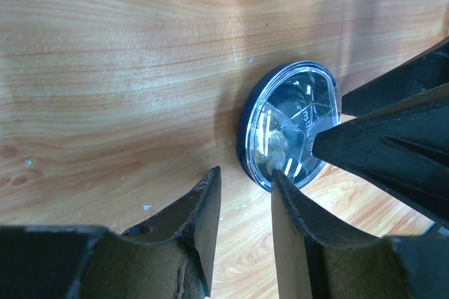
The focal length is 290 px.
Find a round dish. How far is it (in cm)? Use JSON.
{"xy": [291, 128], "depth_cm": 16.4}
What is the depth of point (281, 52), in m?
0.160
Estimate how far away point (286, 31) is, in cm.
15.8
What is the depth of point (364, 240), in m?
0.066
